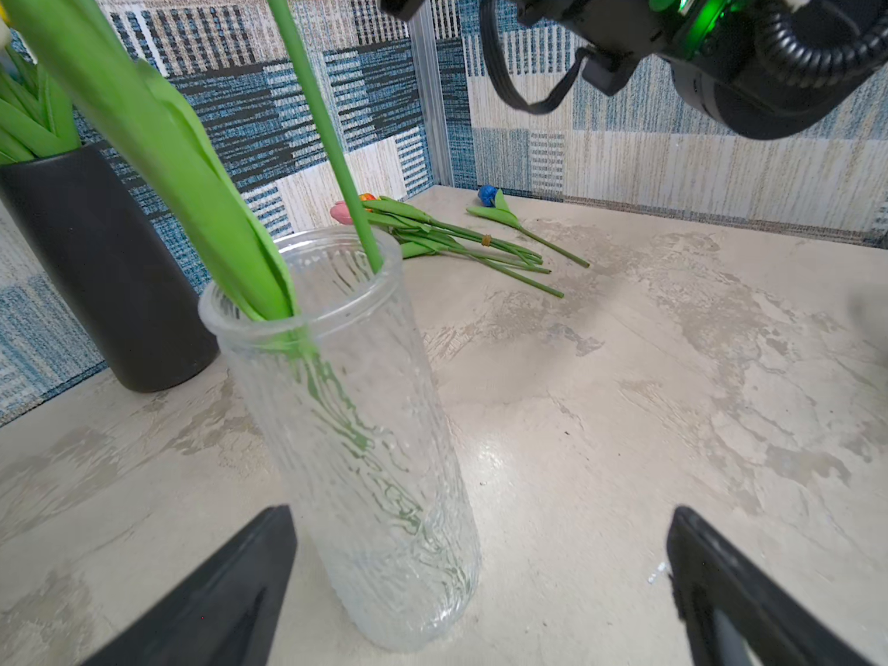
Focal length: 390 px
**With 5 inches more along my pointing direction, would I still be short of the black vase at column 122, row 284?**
Yes

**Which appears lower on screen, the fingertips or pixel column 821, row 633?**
Pixel column 821, row 633

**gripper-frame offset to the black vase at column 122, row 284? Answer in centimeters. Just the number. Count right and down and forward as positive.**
-31.3, 5.6, 26.4

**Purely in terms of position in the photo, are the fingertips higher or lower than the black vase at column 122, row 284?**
Lower

